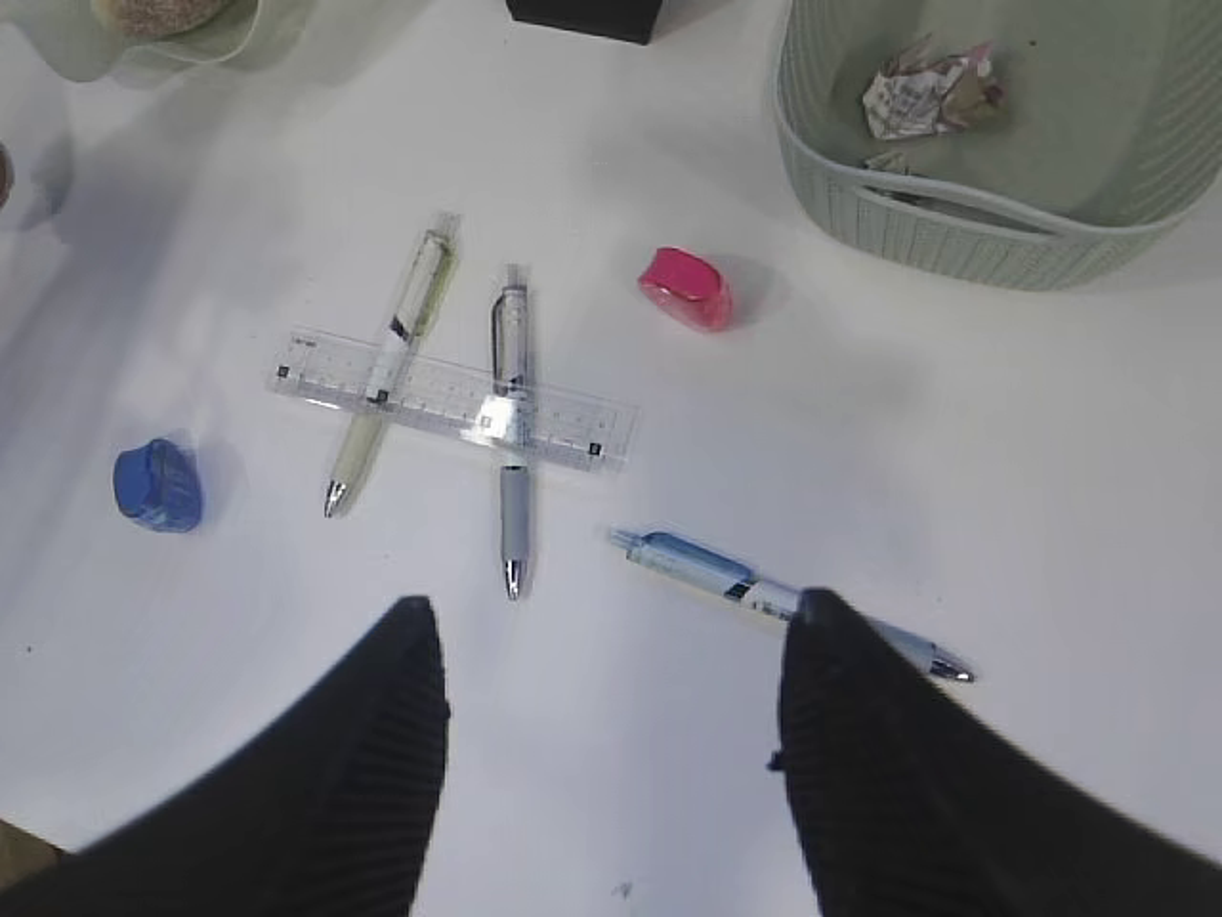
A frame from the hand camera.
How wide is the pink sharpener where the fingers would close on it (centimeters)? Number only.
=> 4.0
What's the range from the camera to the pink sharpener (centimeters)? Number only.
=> 37.9
